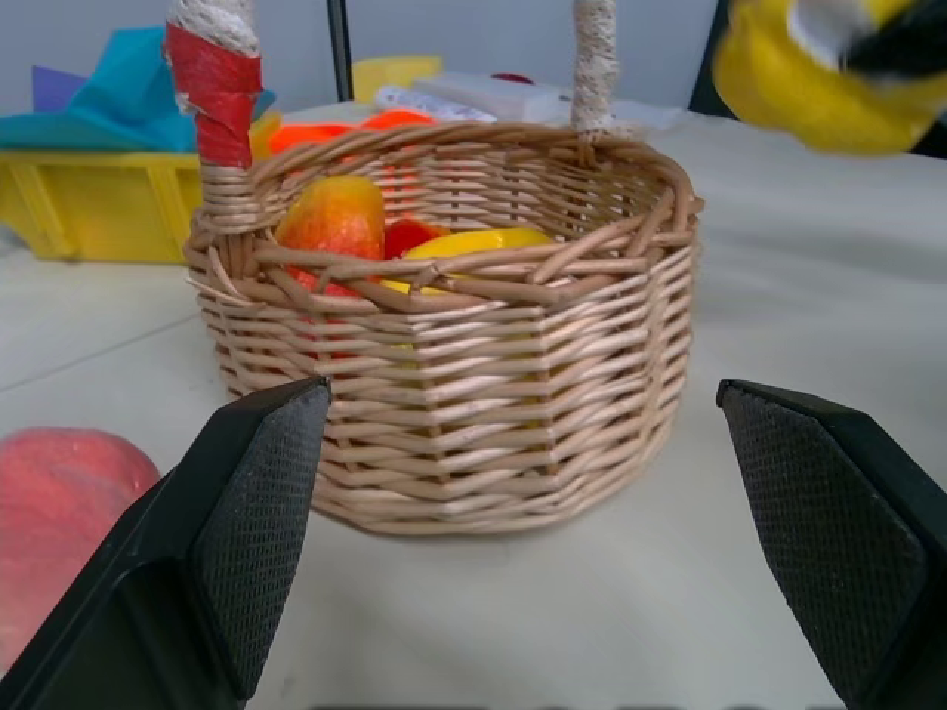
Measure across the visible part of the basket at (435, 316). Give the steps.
Actual size: about 16.2 cm
Edges: (265, 387), (698, 207)
Apparent size = sqrt((698 - 265)^2 + (387 - 207)^2) = 469 px
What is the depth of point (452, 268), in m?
0.158
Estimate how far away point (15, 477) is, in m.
0.159
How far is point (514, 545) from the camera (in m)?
0.209
